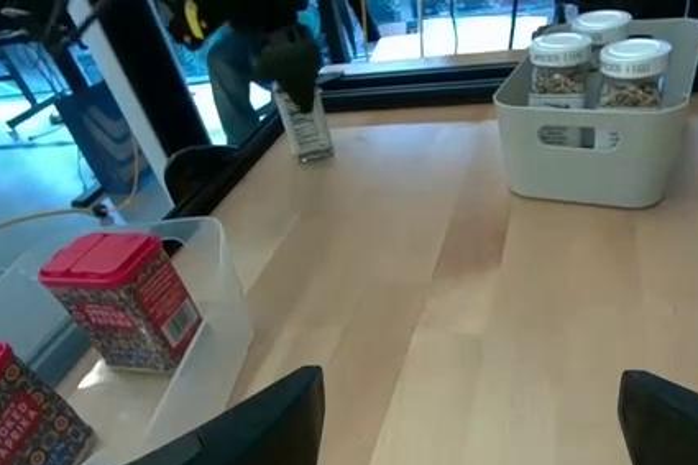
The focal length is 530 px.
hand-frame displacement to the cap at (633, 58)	13.3 cm to the right, 8.7 cm up, 27.9 cm forward
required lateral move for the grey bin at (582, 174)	right
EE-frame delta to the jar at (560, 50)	9.7 cm to the right, 9.6 cm up, 32.3 cm forward
